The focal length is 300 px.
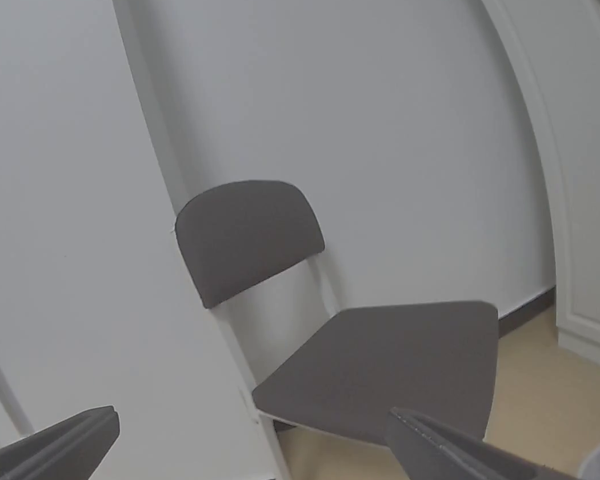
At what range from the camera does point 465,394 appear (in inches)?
13.21

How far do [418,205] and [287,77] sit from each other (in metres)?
0.569

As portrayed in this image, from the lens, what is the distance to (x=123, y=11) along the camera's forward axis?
59.4cm

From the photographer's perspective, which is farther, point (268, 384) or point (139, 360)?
point (139, 360)

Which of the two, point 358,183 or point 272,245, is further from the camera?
point 358,183

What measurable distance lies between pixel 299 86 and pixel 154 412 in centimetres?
97.3

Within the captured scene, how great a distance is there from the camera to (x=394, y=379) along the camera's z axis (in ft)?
1.360

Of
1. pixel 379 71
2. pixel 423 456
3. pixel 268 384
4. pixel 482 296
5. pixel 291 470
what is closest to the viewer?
pixel 423 456

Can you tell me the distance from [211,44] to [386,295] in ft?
3.141

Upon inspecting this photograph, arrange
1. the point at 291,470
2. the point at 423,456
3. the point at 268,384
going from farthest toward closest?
the point at 291,470 > the point at 268,384 > the point at 423,456

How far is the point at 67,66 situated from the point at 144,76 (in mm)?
232

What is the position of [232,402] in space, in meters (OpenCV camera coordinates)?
(-0.141, 0.359, 0.585)

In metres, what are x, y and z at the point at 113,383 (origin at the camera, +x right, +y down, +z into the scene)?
(-0.415, 0.323, 0.534)

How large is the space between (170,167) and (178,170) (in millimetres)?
130

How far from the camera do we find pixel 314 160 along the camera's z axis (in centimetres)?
87.7

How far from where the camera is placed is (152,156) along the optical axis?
1.726 ft

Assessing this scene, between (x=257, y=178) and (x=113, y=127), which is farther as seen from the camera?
(x=257, y=178)

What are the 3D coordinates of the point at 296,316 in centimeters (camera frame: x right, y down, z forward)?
(-0.7, 23.3, 89.1)

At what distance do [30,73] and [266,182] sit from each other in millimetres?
618

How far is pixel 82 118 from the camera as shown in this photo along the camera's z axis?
0.491m

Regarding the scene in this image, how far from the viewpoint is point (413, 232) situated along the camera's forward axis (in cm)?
95.4

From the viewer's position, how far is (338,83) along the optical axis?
2.876 feet

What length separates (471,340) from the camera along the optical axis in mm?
448
